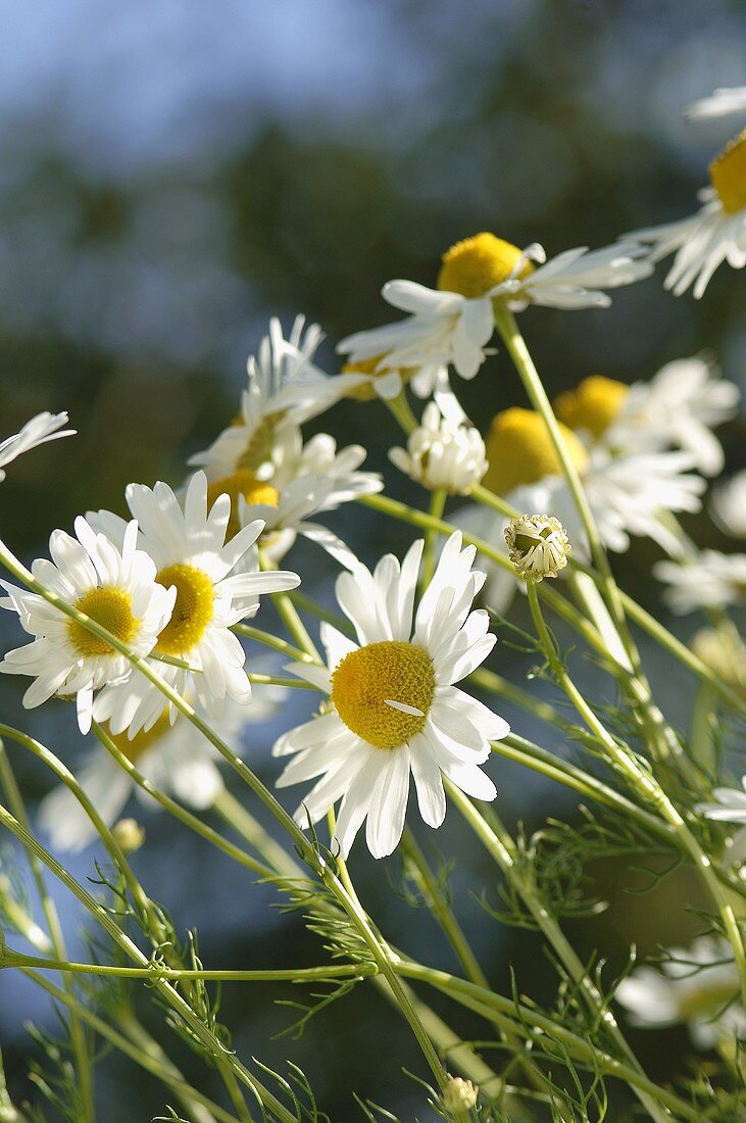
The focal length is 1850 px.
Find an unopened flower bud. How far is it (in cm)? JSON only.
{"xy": [442, 453], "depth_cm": 23.3}
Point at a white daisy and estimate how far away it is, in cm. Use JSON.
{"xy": [397, 702], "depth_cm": 19.6}
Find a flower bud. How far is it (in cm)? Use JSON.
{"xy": [538, 546], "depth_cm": 18.8}
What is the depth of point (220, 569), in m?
0.20
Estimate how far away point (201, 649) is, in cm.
20.3
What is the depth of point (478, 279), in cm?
24.5
